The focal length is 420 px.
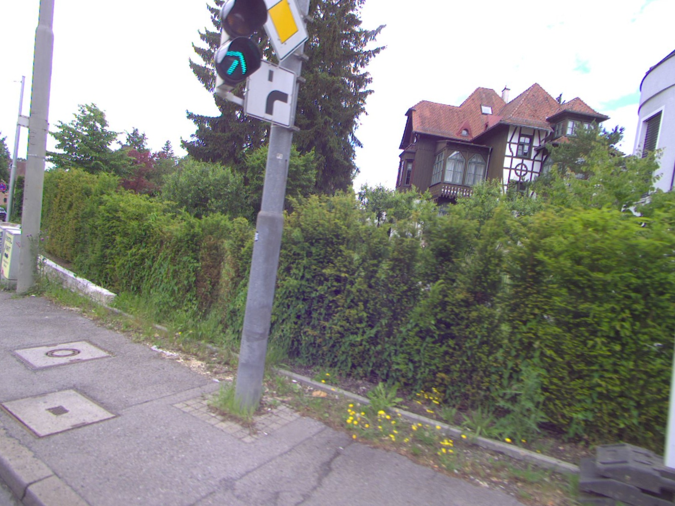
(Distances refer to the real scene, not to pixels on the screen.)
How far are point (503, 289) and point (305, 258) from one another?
2.23 meters

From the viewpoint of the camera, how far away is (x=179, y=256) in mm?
6577

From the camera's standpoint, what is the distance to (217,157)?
1103 inches

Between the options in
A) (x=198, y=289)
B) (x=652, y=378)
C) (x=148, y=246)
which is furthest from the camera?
(x=148, y=246)

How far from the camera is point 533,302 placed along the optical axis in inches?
144

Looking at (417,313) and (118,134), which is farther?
(118,134)

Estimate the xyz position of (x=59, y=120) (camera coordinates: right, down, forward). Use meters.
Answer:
(-13.71, -6.29, 20.49)

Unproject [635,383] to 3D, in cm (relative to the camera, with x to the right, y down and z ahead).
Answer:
(234, 99, 328)

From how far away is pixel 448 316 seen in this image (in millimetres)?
3943

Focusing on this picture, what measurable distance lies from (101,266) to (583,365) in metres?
8.26

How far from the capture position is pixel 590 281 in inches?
135

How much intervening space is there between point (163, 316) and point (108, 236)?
2.84 metres

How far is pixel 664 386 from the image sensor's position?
3.16m

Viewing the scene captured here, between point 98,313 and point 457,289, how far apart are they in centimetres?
548

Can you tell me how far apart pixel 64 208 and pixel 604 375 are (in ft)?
37.7

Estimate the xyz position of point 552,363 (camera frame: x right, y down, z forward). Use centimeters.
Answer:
(183, 91, 356)

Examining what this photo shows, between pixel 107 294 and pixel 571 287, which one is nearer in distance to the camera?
pixel 571 287

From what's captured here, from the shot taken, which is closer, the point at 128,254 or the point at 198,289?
the point at 198,289

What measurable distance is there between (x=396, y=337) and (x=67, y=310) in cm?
542

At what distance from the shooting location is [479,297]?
155 inches

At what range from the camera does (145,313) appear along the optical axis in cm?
636

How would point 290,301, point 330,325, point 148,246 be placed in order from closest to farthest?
point 330,325
point 290,301
point 148,246

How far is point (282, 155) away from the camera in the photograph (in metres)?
3.36
